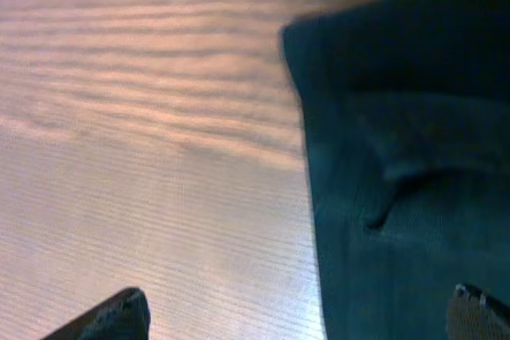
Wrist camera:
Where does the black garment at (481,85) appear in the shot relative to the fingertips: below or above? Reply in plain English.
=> In the shot, the black garment at (481,85) is above the fingertips.
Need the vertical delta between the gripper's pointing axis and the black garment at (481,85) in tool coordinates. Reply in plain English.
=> Go 4cm up.
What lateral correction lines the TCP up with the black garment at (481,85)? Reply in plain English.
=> Roughly 8cm to the right.
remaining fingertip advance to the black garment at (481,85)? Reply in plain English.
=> Roughly 9cm.
